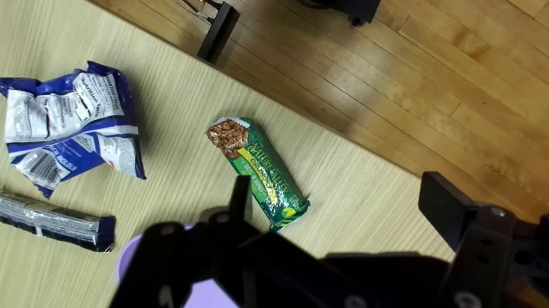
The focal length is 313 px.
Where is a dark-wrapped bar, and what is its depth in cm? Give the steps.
Location: (60, 220)
Edge pixels: (52, 238), (59, 207)
Size in pixels = √((59 − 52)² + (238 − 207)²) = 32 px
True size ≈ 3.8 cm
Distance from the camera = focal length × true size / size in pixels = 313 × 3.8 / 32 = 37.2 cm
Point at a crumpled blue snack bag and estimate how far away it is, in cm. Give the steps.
Location: (69, 124)
Edge pixels: (5, 142), (135, 117)
Size in pixels = √((135 − 5)² + (142 − 117)²) = 132 px
True size ≈ 12.0 cm
Distance from the camera = focal length × true size / size in pixels = 313 × 12.0 / 132 = 28.5 cm
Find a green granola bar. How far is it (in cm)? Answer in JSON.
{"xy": [264, 173], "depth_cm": 31.5}
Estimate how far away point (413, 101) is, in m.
1.00
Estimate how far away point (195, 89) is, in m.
0.33
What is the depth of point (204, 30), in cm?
102.3
